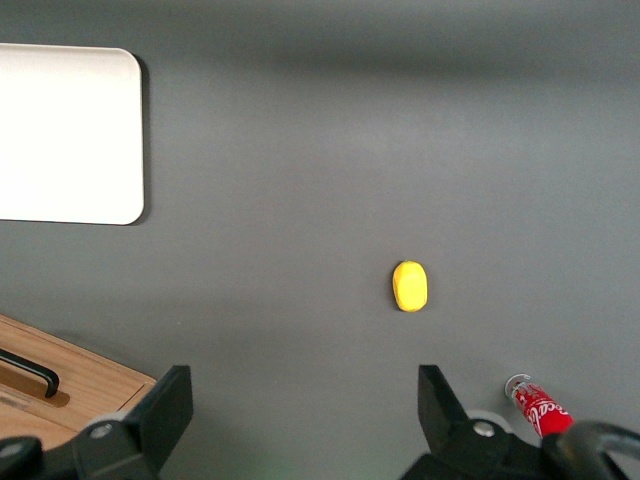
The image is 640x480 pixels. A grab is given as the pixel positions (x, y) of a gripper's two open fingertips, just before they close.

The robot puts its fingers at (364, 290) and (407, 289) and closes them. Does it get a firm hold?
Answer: No

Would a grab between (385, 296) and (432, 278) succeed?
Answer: Yes

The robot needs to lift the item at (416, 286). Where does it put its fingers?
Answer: [[385, 283], [429, 282]]

